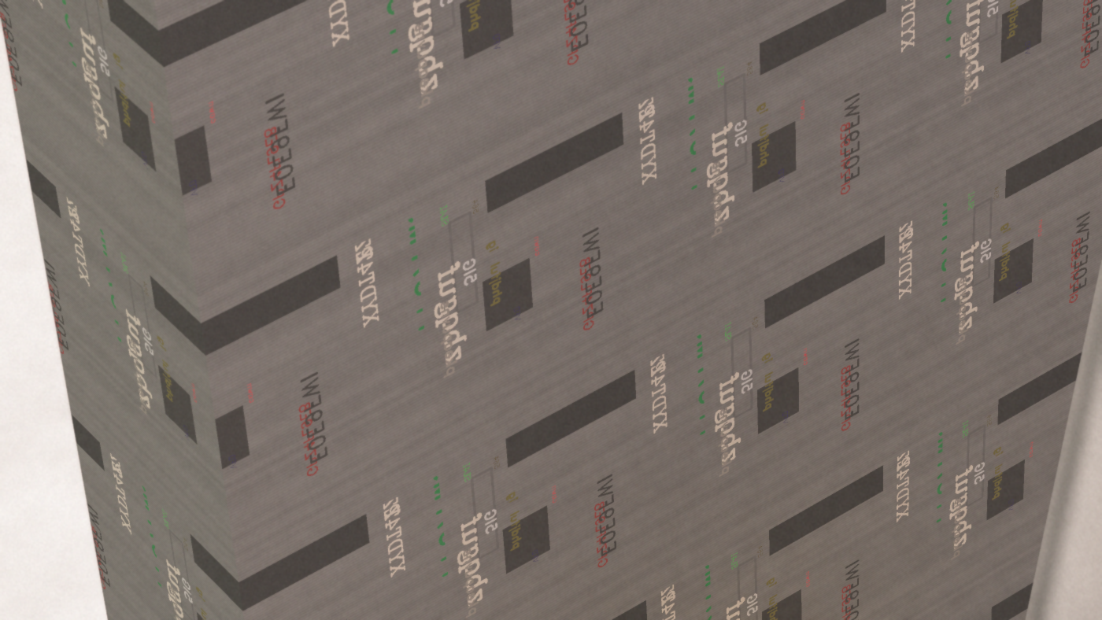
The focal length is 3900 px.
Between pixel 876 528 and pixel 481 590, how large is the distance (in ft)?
0.342

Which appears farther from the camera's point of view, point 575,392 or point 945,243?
point 945,243

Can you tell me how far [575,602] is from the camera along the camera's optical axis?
738 mm

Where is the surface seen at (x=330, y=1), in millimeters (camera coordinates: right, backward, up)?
(-35, -617, 49)

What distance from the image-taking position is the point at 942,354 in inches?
30.30

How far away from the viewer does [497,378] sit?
27.17 inches

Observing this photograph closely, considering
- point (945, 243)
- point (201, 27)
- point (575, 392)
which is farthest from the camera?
point (945, 243)

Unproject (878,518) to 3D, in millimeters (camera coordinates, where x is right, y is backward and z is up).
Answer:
(66, -786, -42)

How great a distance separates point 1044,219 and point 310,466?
174 millimetres

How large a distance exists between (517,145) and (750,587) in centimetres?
14.4

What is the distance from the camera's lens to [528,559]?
72.3 centimetres

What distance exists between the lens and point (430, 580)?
0.708m

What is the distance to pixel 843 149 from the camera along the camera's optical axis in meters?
0.717

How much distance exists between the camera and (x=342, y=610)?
0.697 metres

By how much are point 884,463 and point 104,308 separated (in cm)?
18.0

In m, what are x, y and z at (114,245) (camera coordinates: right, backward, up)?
(-0.073, -0.655, 0.011)

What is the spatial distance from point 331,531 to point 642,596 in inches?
3.47

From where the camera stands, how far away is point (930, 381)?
77.2cm

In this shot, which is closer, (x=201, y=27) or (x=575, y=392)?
(x=201, y=27)

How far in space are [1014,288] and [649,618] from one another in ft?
0.323

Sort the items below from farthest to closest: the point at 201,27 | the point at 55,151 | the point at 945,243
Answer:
the point at 945,243 > the point at 55,151 > the point at 201,27

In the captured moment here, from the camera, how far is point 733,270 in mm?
715
